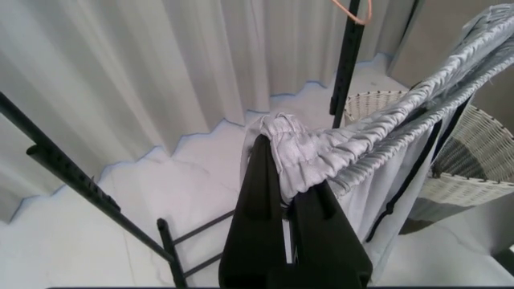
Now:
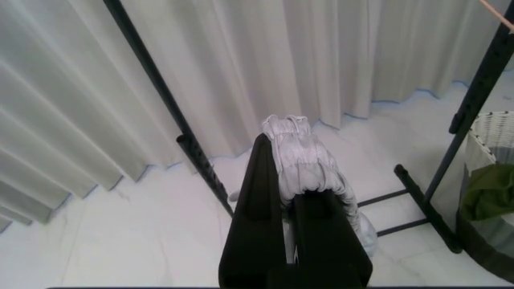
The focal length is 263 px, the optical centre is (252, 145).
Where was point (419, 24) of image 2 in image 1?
[299, 21]
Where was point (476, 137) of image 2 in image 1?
[350, 116]
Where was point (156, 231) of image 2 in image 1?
[44, 271]
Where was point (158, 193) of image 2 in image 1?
[44, 224]
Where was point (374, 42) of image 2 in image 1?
[262, 38]
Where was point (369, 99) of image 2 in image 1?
[267, 94]
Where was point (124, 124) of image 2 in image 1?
out of view
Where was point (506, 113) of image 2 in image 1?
[368, 93]
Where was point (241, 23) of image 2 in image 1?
[118, 19]
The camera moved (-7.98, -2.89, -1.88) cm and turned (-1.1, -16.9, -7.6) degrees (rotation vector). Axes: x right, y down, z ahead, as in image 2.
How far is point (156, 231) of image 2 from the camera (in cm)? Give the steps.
Match in image 1: (44, 271)
Lens distortion: small
Corrected for the turn = (44, 271) rotated by (1.1, 16.9, 7.6) degrees = (138, 226)
Shift in x = 138 - 156 = -18 px
Pixels from centre = 138 - 252 = -114 px
Depth = (focal length · move right - pixels from centre · move ahead) / shift = (263 · (-7.98) - (-114) · (-1.88)) / (-18) = (-2098.74 - 214.32) / (-18) = -2313.06 / (-18) = 128.5 cm
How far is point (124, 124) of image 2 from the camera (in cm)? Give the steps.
Match in image 1: out of view, so can't triangulate
Depth ≈ 123.9 cm
